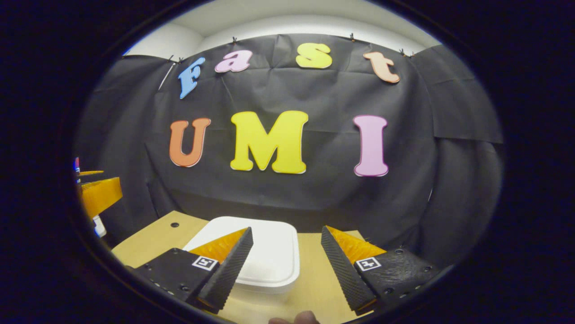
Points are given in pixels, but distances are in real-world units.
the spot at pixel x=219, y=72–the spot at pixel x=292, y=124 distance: 23.6in
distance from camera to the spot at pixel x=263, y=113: 23.7in
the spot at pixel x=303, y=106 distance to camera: 23.1in
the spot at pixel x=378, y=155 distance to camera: 20.8in
